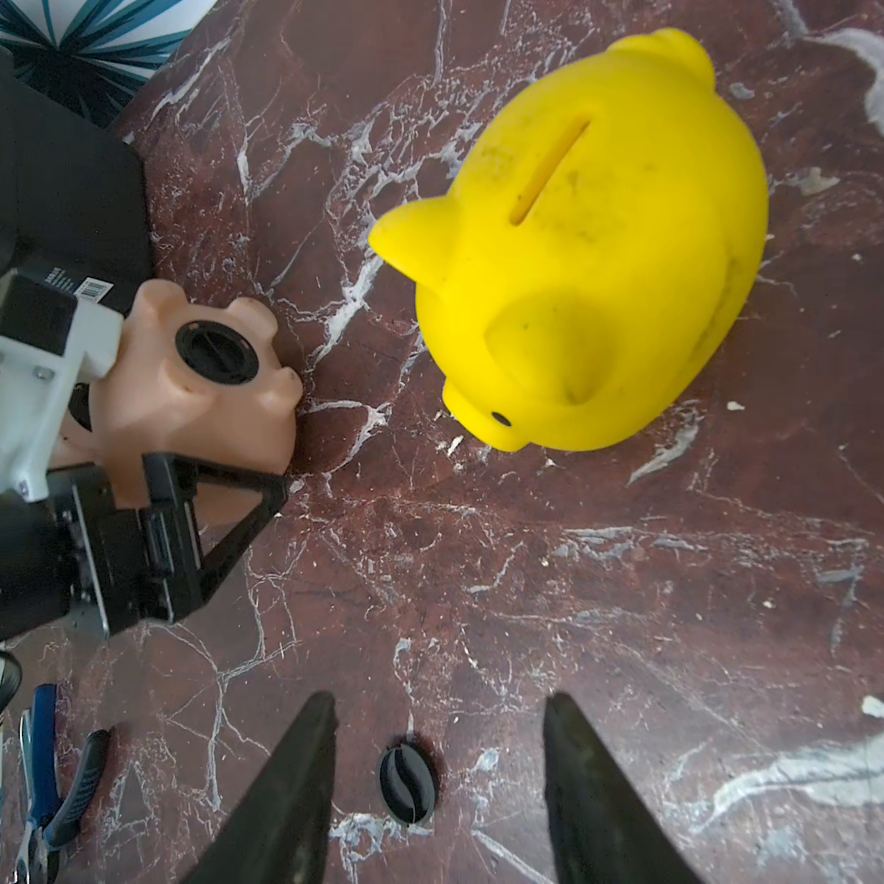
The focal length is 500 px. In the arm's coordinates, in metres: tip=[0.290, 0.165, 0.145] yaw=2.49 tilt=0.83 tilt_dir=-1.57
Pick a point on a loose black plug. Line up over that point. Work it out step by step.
Loose black plug: at (407, 781)
Where the gripper would land: (616, 613)
Error right in the image ≈ -0.107 m
Error up in the image ≈ -0.086 m
Image right, in the arm's axes = (cos(yaw), sin(yaw)) = (cos(2.49), sin(2.49)) = (-0.795, 0.606)
Image up, in the arm's axes = (-sin(yaw), cos(yaw)) = (-0.606, -0.795)
Move = error right * image right + error up * image up = -0.107 * (-0.795, 0.606) + (-0.086) * (-0.606, -0.795) = (0.137, 0.004) m
Target = tip + move = (0.290, 0.165) + (0.137, 0.004) = (0.427, 0.169) m
Length of the move = sqrt(0.137^2 + 0.004^2) = 0.137 m
Already lined up (within 0.02 m)? 0.137 >= 0.02, so no
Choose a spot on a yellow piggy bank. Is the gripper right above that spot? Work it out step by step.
Yellow piggy bank: at (581, 253)
Where the gripper would land: (616, 613)
Error right in the image ≈ 0.021 m (as if seen from straight overhead; perspective puts the point's pixel left of the landing spot)
Error up in the image ≈ 0.099 m
Image right, in the arm's axes = (cos(yaw), sin(yaw)) = (cos(2.49), sin(2.49)) = (-0.795, 0.606)
Image up, in the arm's axes = (-sin(yaw), cos(yaw)) = (-0.606, -0.795)
Move = error right * image right + error up * image up = 0.021 * (-0.795, 0.606) + 0.099 * (-0.606, -0.795) = (-0.077, -0.066) m
Target = tip + move = (0.290, 0.165) + (-0.077, -0.066) = (0.213, 0.099) m
Length of the move = sqrt((-0.077)^2 + (-0.066)^2) = 0.101 m
Lined up (within 0.02 m)? 0.101 >= 0.02, so no
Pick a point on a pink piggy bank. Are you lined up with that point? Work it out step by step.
Pink piggy bank: at (199, 398)
Where the gripper would land: (616, 613)
Error right in the image ≈ -0.176 m
Error up in the image ≈ 0.090 m
Image right, in the arm's axes = (cos(yaw), sin(yaw)) = (cos(2.49), sin(2.49)) = (-0.795, 0.606)
Image up, in the arm's axes = (-sin(yaw), cos(yaw)) = (-0.606, -0.795)
Move = error right * image right + error up * image up = -0.176 * (-0.795, 0.606) + 0.090 * (-0.606, -0.795) = (0.085, -0.178) m
Target = tip + move = (0.290, 0.165) + (0.085, -0.178) = (0.375, -0.013) m
Length of the move = sqrt(0.085^2 + (-0.178)^2) = 0.197 m
Lined up (within 0.02 m)? 0.197 >= 0.02, so no
